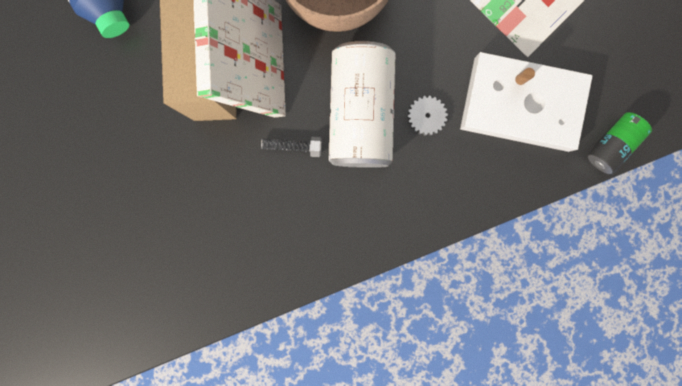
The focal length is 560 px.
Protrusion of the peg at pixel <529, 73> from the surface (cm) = 3cm
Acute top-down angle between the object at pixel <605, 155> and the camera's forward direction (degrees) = 42°
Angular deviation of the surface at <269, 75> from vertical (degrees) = 21°
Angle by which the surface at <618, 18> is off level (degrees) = 0°
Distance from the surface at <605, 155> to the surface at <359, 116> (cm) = 26cm
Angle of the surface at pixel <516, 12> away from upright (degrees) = 90°
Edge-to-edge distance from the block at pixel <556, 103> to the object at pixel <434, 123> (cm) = 2cm
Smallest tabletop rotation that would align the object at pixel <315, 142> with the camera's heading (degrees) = 87°
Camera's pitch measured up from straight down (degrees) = 1°
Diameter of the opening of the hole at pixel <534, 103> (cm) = 2cm
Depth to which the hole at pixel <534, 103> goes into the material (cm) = 1cm
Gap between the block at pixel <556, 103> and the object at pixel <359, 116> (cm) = 8cm
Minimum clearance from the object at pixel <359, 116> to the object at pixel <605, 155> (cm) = 21cm
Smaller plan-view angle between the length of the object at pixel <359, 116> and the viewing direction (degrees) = 1°
